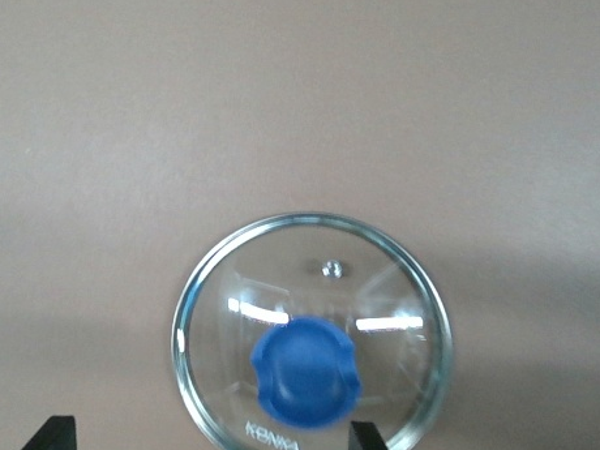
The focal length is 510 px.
What gripper opening do I need for the blue knob?
[1] 90 millimetres
[2] 53 millimetres
Answer:
2
Depth reading at the blue knob?
[1] 29 millimetres
[2] 272 millimetres
[3] 129 millimetres
[4] 61 millimetres
Answer:
2
What depth does the camera see the lid at?
[1] 909 millimetres
[2] 496 millimetres
[3] 271 millimetres
[4] 1666 millimetres
Answer:
3
